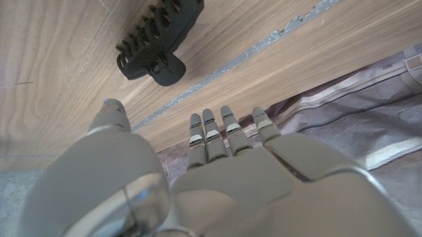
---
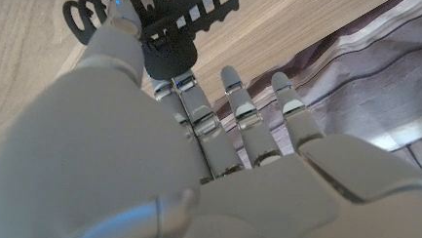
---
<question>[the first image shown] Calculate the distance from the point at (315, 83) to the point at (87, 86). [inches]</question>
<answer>18.1 inches</answer>
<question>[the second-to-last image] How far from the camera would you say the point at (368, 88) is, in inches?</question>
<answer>14.1 inches</answer>
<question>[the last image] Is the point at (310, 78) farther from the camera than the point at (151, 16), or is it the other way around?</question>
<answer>The point at (310, 78)</answer>
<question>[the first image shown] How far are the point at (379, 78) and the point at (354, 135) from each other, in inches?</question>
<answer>4.9 inches</answer>
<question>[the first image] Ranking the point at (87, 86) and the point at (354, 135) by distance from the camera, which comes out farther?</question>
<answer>The point at (354, 135)</answer>
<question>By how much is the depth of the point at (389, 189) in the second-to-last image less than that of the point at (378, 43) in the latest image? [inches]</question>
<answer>2.5 inches</answer>
